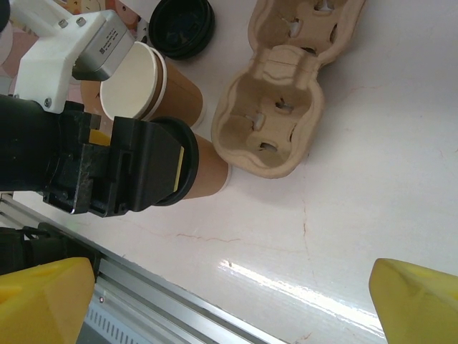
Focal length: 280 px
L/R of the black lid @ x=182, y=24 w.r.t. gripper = Left
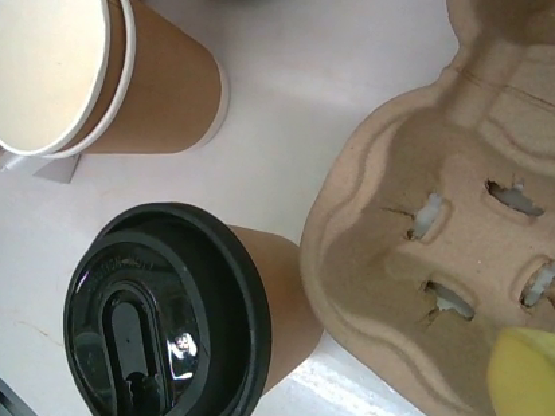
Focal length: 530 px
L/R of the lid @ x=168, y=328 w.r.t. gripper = Left
